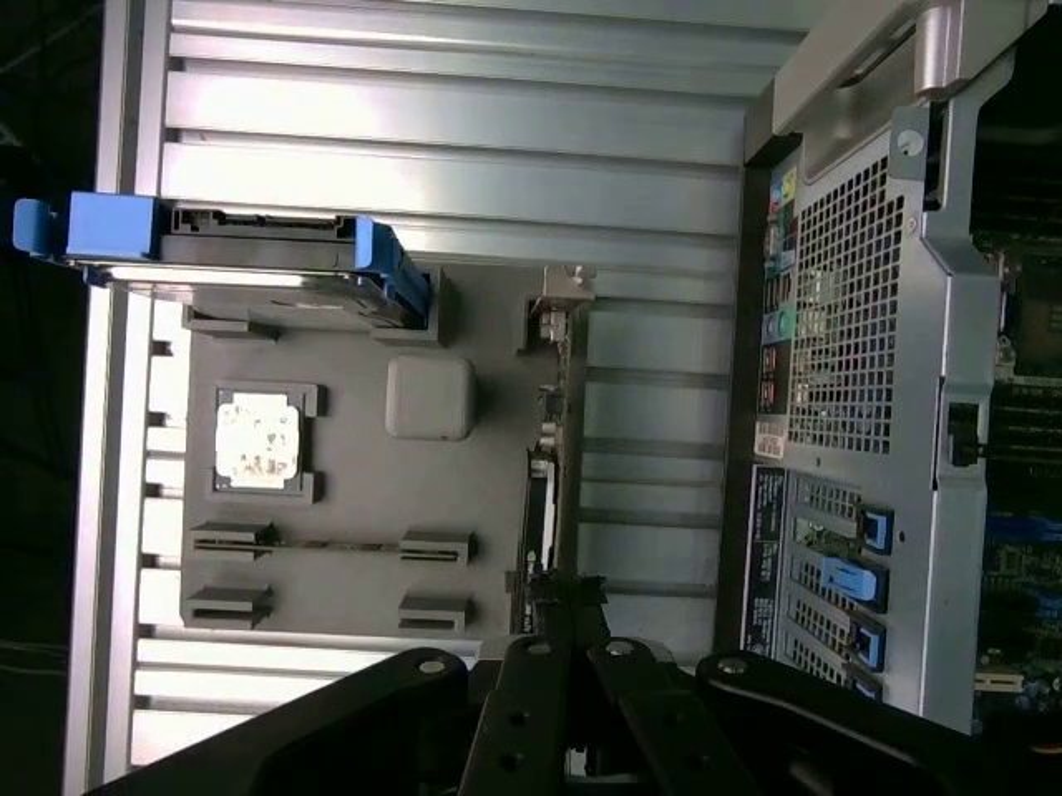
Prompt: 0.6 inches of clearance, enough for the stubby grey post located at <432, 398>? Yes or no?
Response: No

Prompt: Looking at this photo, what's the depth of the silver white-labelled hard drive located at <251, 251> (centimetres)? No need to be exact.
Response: Approximately 21 centimetres.

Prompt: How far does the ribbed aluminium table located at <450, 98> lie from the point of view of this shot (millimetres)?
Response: Somewhere near 365 millimetres.

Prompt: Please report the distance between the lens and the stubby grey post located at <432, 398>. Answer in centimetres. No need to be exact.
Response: It's about 22 centimetres away.

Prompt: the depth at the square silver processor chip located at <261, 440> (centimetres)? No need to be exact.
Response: I'd say 34 centimetres.

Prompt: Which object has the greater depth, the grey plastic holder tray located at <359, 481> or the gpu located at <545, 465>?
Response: It's the grey plastic holder tray.

